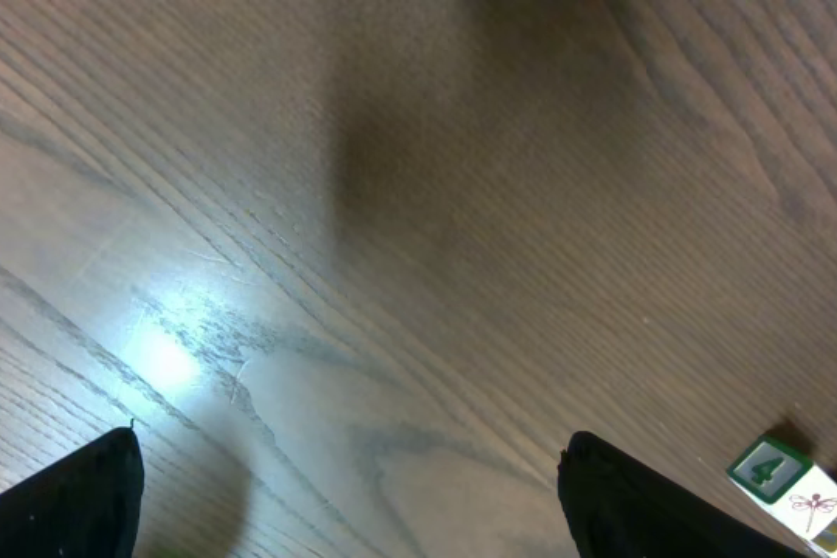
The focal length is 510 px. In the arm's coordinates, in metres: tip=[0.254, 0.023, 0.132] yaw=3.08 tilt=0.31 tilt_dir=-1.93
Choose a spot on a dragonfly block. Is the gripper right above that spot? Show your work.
Dragonfly block: pixel (788, 485)
Where the gripper would land: (322, 303)
Offset right in the image ≈ 0.222 m
Offset up in the image ≈ -0.086 m
Image right, in the arm's axes = (cos(yaw), sin(yaw)) = (cos(3.08), sin(3.08)) = (-0.998, 0.062)
Image up, in the arm's axes = (-sin(yaw), cos(yaw)) = (-0.062, -0.998)
Move = offset right × image right + offset up × image up = 0.222 × (-0.998, 0.062) + (-0.086) × (-0.062, -0.998) = (-0.216, 0.100) m
Target = tip + move = (0.254, 0.023) + (-0.216, 0.100) = (0.038, 0.123) m
Length of the move = √((-0.216)² + 0.100²) = 0.238 m
Lined up (within 0.02 m)? 0.238 ≥ 0.02, so no
